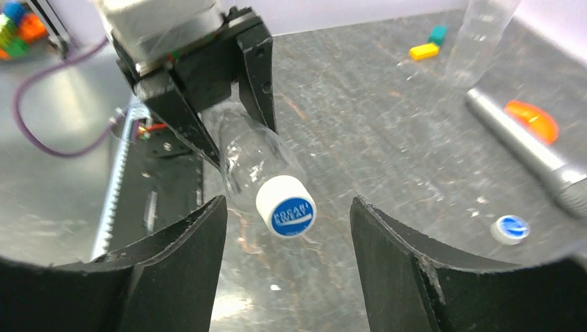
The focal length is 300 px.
From the jaws, the bottle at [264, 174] is off to the left as seen in the photo.
To get the bottle at [264, 174] to the position of the cap at [286, 205], move it in camera terms 1.4 cm right, 1.6 cm down and 2.4 cm back.
